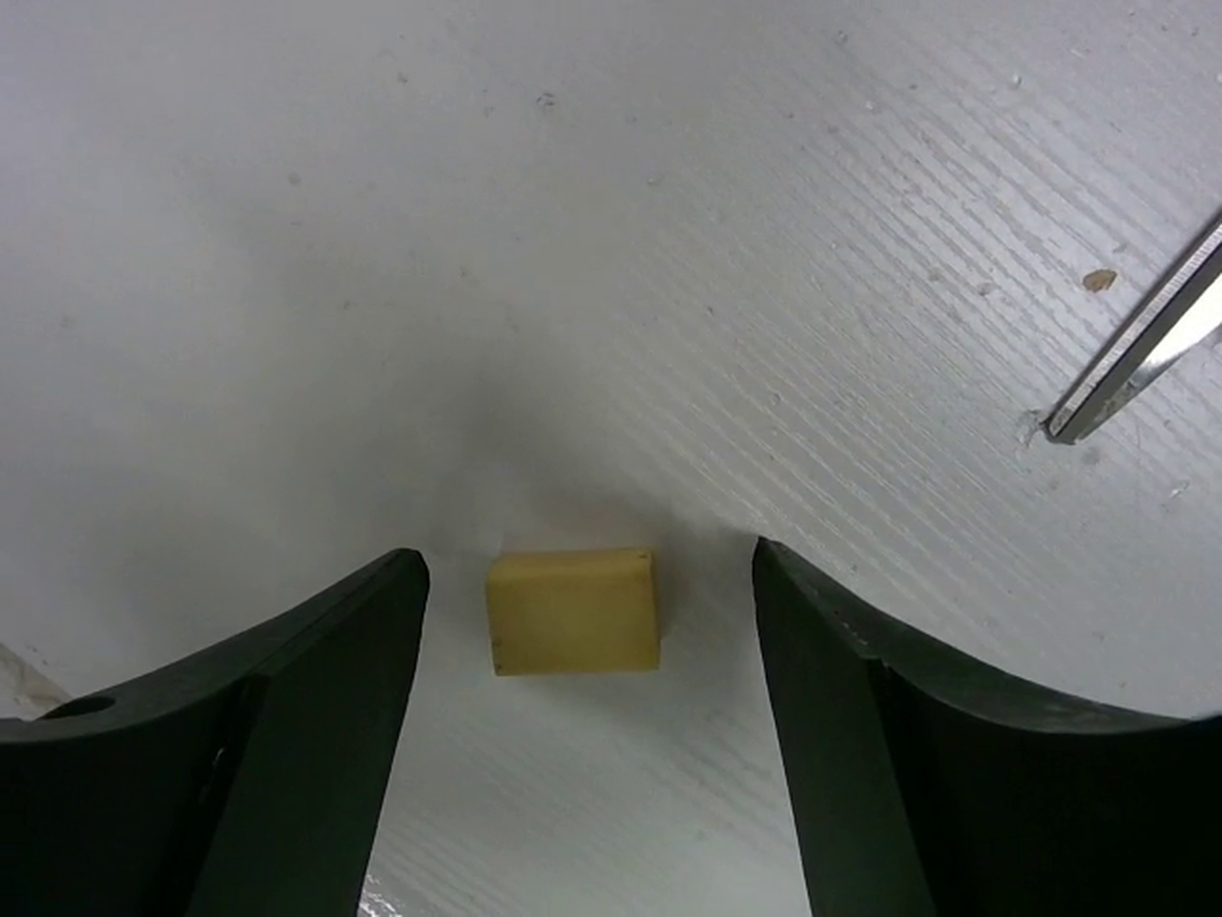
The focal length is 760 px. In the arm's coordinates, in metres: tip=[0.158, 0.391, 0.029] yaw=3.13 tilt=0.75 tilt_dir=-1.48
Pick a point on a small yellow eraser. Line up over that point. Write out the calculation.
Small yellow eraser: pixel (566, 610)
Spot straight below the gripper: (588, 561)
Gap right in the image ≈ -0.004 m
Gap up in the image ≈ -0.008 m
Image right, in the arm's axes = (cos(yaw), sin(yaw)) = (cos(3.13), sin(3.13)) = (-1.000, 0.012)
Image up, in the arm's axes = (-sin(yaw), cos(yaw)) = (-0.012, -1.000)
Move = gap right × image right + gap up × image up = -0.004 × (-1.000, 0.012) + (-0.008) × (-0.012, -1.000) = (0.004, 0.008) m
Goal = tip + move = (0.158, 0.391) + (0.004, 0.008) = (0.162, 0.399) m
Length of the move = √(0.004² + 0.008²) = 0.009 m
Already lined up (within 0.02 m)? 0.009 < 0.02, so yes
